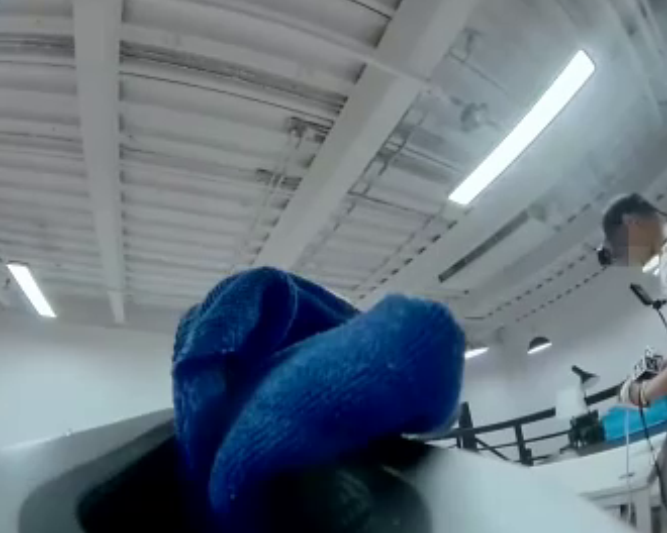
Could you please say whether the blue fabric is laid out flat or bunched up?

Bunched up

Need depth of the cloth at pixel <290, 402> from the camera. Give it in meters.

0.07 m

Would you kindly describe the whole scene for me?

A bunched-up blue cloth sits close to the camera, which looks up toward a white ceiling with beams and bright strip lights. On the right, a person wearing something dark on their head stands near a work area, with dark railings and a lamp behind.

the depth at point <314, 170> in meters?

2.20 m

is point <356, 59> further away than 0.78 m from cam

yes

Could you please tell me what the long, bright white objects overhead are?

Ceiling lights

